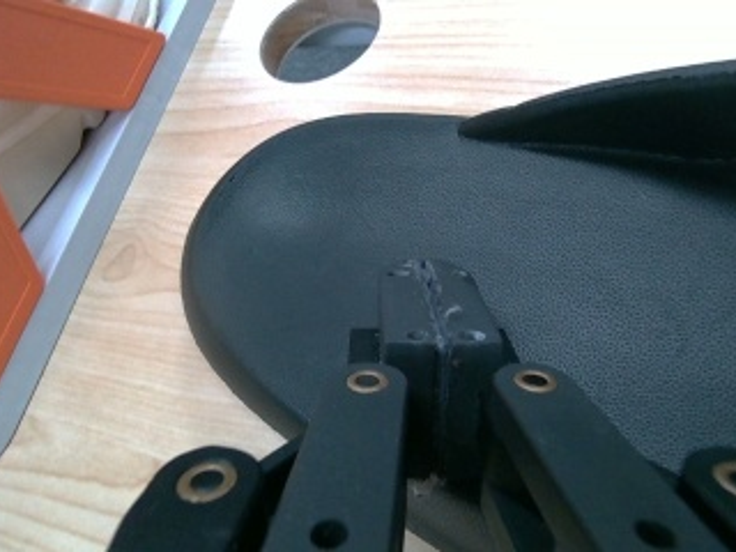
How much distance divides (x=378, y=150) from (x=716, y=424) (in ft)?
0.35

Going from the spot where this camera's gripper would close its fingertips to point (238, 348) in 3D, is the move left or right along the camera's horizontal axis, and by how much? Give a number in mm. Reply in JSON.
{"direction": "left", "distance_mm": 43}

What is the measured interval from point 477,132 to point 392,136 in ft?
0.09

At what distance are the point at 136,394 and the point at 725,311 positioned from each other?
154 mm

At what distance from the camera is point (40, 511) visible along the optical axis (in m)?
0.15

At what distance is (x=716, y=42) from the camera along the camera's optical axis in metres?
0.14

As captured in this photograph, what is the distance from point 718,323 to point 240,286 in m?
0.11

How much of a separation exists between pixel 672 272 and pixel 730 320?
0.043ft

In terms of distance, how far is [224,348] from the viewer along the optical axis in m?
0.12

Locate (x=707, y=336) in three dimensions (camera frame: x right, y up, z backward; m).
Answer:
(0.062, -0.011, -0.090)

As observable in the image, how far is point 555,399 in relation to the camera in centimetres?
6.6

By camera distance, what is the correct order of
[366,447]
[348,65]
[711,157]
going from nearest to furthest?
[366,447]
[711,157]
[348,65]

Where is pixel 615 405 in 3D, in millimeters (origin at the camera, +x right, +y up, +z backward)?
(44, -23, -88)

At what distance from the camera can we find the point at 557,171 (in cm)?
12.3

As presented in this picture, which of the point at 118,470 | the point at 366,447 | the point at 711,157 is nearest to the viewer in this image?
the point at 366,447

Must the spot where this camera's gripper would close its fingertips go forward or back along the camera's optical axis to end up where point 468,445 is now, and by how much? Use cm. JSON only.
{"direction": "back", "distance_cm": 3.2}

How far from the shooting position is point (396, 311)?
0.09 metres

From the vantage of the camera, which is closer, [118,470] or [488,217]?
[488,217]

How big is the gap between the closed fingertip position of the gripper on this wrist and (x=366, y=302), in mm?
13

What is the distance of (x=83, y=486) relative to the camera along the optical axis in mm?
147

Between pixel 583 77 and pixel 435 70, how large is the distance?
0.05m

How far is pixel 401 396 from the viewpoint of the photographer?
6.7 centimetres

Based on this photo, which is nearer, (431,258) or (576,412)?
(576,412)

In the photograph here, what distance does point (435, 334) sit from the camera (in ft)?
0.26

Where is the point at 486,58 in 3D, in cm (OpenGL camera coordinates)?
(3.9, 7.2, -16.5)

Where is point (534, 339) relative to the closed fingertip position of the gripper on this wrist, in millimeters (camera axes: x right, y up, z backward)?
(21, -6, 15)
